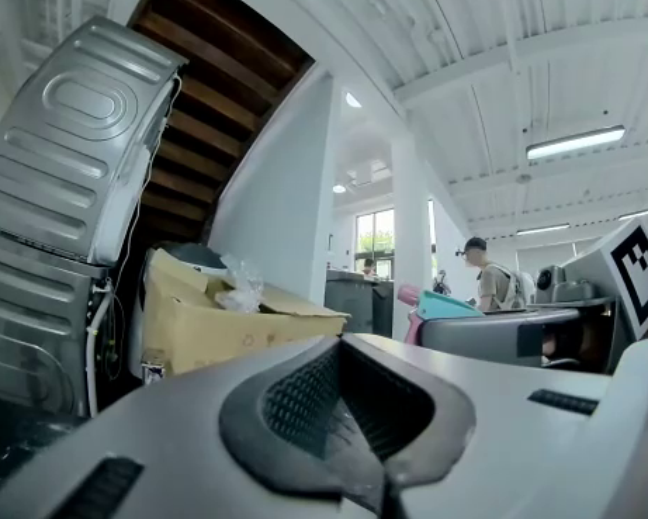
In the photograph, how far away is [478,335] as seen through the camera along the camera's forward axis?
10.6 centimetres

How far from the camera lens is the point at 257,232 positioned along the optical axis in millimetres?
1326

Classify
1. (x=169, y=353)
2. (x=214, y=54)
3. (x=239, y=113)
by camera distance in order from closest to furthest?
1. (x=169, y=353)
2. (x=214, y=54)
3. (x=239, y=113)

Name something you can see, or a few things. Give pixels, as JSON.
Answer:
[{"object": "teal bottle", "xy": [451, 305]}]

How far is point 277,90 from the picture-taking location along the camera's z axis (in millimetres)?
1333

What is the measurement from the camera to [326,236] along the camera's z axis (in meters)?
1.03

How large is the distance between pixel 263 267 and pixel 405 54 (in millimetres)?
1865

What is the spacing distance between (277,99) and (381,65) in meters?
0.86

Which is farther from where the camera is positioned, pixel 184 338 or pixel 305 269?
pixel 305 269

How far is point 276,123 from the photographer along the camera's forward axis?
1425 millimetres

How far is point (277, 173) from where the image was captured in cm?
128.3

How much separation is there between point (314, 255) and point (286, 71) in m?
1.36

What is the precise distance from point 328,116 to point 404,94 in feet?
2.89

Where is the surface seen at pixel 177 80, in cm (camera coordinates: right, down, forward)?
(-62.7, -72.9, 60.7)

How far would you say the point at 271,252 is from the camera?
119.4 cm

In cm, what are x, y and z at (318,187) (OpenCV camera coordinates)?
(-2.9, -35.5, 101.0)

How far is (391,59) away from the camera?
46.26 inches

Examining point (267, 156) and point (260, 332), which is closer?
point (260, 332)
